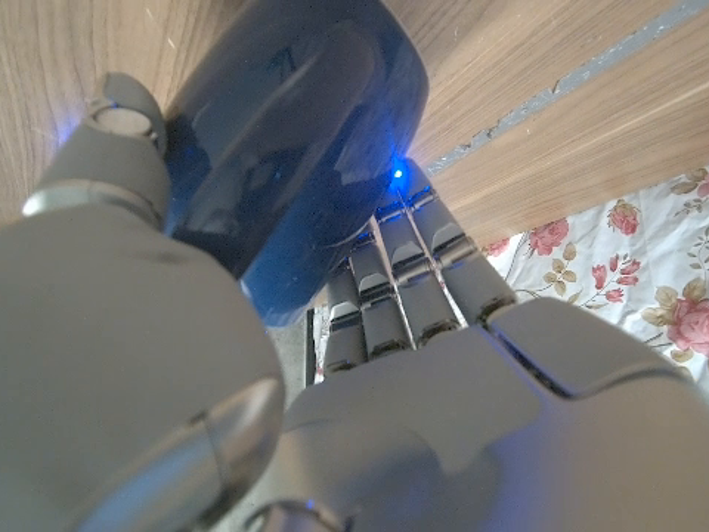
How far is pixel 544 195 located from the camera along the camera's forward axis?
1.359 ft

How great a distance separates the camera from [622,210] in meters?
0.419

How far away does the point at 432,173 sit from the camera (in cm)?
36.0

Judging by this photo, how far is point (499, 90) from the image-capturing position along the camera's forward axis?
0.256 m

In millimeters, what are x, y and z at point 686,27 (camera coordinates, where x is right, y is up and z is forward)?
(223, 147, 209)

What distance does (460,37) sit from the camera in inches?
8.49

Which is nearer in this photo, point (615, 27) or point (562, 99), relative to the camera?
point (615, 27)

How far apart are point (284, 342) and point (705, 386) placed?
0.955 meters

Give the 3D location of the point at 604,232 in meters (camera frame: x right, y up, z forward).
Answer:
(0.343, 0.042, 0.428)

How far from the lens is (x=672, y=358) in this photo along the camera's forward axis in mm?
343

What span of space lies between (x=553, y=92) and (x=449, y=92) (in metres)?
0.085

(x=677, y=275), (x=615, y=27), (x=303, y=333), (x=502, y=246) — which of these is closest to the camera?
(x=615, y=27)

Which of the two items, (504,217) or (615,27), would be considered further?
(504,217)

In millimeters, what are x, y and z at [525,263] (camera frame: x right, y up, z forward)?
(277, 3, 516)

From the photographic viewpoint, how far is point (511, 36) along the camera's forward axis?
0.704ft

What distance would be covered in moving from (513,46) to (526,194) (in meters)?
0.225

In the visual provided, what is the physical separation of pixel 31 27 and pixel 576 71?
357 mm

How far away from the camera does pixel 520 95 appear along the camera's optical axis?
0.855ft

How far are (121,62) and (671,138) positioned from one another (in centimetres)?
47.8

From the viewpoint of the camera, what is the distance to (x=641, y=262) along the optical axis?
38.6 cm

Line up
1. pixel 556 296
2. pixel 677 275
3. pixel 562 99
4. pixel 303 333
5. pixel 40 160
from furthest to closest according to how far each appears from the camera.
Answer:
pixel 303 333, pixel 556 296, pixel 677 275, pixel 40 160, pixel 562 99

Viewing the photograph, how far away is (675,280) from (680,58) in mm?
239

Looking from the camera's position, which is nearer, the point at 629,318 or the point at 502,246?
the point at 629,318
